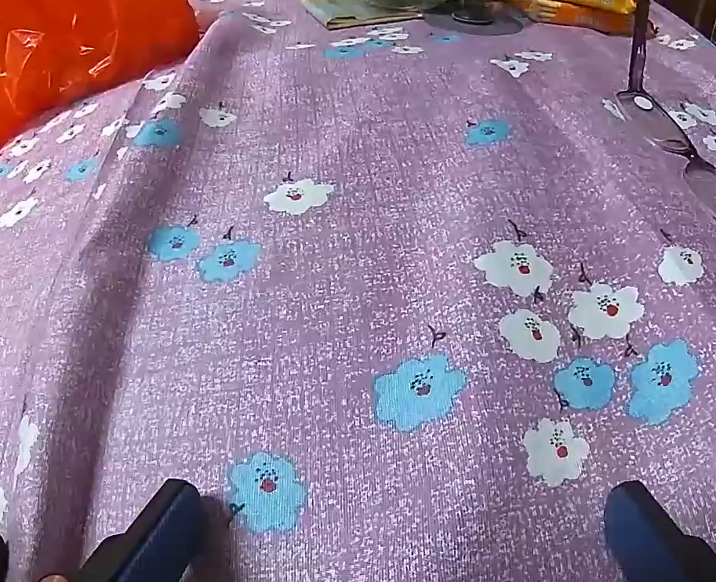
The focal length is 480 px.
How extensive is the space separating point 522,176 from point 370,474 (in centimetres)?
13.8

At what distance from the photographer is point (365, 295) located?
155 mm

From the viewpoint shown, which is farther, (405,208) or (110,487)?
(405,208)

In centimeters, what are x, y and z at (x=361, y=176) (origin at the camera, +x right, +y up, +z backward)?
(0.1, 4.8, -19.9)

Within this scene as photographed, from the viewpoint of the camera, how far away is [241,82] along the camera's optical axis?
277 millimetres

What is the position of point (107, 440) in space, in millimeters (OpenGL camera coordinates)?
(-76, -42, -125)

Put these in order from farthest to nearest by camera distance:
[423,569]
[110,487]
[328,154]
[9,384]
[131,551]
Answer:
1. [328,154]
2. [9,384]
3. [110,487]
4. [423,569]
5. [131,551]

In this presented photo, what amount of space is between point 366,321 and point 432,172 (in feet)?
0.269

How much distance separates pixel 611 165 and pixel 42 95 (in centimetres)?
37.9

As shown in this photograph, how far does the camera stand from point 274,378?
0.137m

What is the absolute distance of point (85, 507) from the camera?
11.1 centimetres

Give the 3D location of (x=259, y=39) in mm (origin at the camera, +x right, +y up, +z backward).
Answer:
(-79, 196, -334)

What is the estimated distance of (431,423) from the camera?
0.121 metres

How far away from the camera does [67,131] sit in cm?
27.3

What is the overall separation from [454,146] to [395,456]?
0.479ft

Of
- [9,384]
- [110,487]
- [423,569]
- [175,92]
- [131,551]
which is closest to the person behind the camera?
[131,551]

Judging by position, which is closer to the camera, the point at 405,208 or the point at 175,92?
the point at 405,208

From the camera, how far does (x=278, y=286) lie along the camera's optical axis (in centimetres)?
16.1

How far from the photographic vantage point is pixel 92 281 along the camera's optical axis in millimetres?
168

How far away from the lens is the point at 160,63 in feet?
1.067

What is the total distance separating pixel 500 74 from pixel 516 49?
59mm

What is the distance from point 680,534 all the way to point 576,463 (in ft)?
0.128

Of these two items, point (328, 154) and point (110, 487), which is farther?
point (328, 154)
